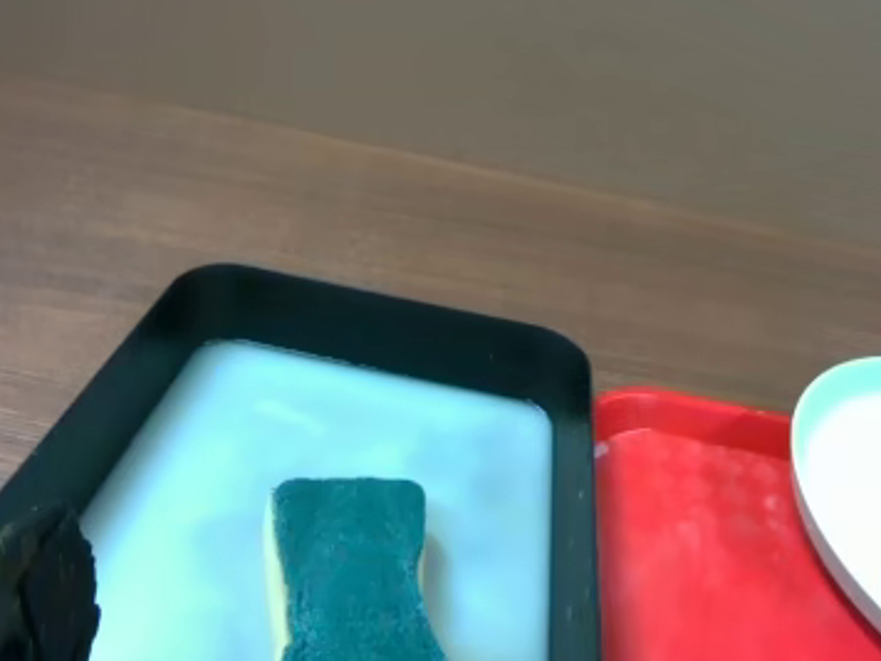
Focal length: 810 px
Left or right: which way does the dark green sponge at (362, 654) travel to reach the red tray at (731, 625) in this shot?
right

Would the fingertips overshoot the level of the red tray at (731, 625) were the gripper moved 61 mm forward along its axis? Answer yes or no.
no

